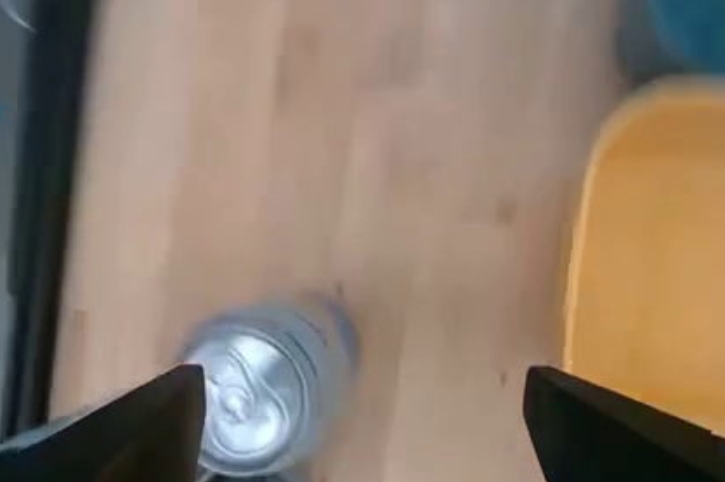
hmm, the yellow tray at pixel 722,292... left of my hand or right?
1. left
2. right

2

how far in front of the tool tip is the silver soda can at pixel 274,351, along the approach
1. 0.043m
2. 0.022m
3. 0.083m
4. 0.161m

3

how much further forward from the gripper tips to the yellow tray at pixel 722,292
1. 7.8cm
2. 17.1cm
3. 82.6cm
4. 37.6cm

2

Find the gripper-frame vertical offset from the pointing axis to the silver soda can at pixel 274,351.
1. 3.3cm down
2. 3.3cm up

1

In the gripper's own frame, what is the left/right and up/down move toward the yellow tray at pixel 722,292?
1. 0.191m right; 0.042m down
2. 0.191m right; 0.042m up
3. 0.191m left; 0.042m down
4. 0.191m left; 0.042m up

1

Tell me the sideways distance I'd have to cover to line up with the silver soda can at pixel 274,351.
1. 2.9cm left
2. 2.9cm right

1

